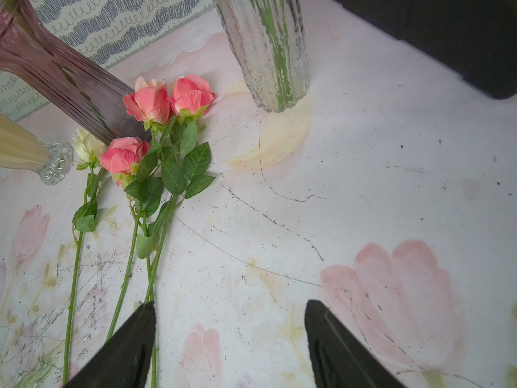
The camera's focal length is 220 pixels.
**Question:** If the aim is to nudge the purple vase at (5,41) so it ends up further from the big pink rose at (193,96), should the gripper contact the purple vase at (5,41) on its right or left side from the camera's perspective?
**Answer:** Right.

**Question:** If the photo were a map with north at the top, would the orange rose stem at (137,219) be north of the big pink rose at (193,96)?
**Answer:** No.

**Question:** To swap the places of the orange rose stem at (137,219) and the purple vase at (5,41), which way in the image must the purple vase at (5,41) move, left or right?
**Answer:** Right.

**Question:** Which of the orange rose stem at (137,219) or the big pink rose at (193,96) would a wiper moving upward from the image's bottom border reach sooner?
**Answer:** The orange rose stem.

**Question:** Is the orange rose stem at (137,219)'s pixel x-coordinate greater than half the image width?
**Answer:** No.

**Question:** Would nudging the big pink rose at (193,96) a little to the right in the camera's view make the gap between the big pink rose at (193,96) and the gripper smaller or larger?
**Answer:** Smaller.

